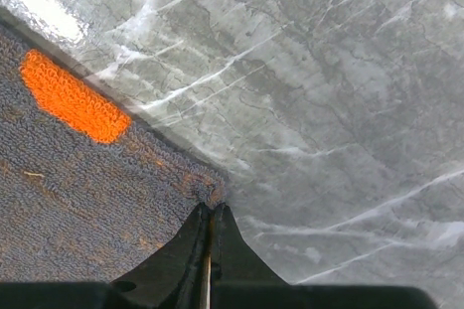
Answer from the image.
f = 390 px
How long do you think the orange edge strip at column 63, row 96 is? A rough figure will do. Don't use digits.
Answer:
Thirty-seven millimetres
